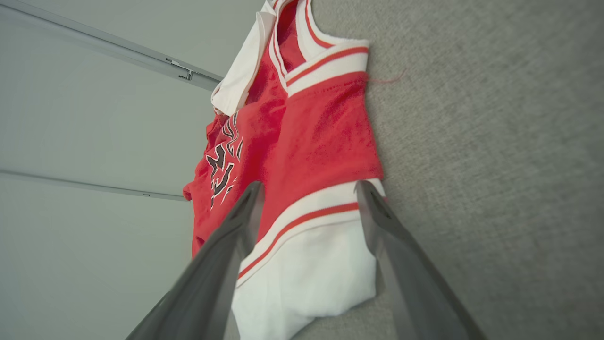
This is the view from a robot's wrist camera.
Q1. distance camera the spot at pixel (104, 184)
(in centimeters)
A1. 109.2 centimeters from the camera.

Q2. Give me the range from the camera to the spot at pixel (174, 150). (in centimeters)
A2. 95.5 centimeters or so.

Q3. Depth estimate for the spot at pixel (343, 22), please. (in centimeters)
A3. Maybe 15.2 centimeters.

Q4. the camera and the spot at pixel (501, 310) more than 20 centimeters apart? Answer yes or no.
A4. no

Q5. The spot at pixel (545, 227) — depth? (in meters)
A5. It's about 0.062 meters away.

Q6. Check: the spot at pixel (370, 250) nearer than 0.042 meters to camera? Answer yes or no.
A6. no

